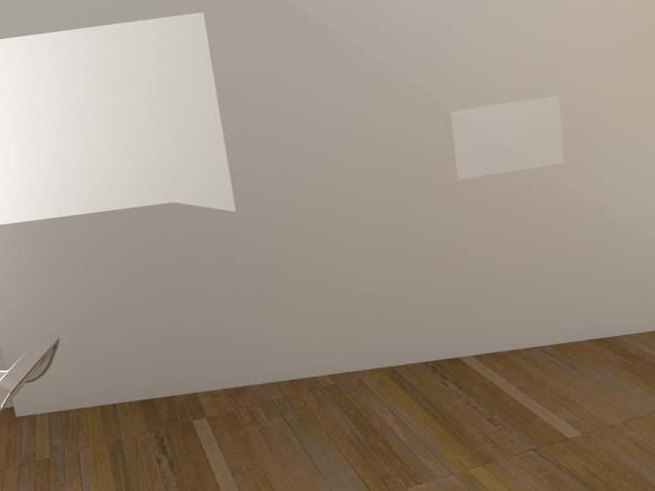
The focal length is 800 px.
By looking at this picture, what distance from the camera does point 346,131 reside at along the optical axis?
133 inches

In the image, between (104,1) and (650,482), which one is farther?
(104,1)

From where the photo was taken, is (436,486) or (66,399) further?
(66,399)

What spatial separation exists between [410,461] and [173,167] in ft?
4.99

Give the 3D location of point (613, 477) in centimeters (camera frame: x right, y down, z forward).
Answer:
(93, 76, 270)

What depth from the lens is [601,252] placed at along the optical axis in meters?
3.63

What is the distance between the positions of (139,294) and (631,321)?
7.29ft

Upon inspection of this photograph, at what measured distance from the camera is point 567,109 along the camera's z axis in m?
3.44

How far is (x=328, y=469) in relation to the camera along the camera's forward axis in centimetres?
293

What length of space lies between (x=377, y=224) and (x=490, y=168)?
0.54 metres

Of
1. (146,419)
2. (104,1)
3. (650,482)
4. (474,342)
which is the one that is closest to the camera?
(650,482)

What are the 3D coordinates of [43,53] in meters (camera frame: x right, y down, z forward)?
(-1.16, -0.78, 3.20)

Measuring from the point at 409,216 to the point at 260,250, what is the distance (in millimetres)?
663

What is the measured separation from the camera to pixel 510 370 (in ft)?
11.5

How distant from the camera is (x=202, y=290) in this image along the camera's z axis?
3.52 m

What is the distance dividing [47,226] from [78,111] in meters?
0.51

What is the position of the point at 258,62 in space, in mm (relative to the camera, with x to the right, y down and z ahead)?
(-285, -755, 3281)

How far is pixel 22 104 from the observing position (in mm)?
3248

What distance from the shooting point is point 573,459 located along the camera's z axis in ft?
9.26

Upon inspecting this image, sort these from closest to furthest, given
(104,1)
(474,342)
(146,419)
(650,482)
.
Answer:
(650,482) < (104,1) < (146,419) < (474,342)

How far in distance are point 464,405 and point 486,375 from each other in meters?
0.28

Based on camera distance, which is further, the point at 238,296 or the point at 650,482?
the point at 238,296

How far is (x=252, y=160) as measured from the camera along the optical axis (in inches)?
133
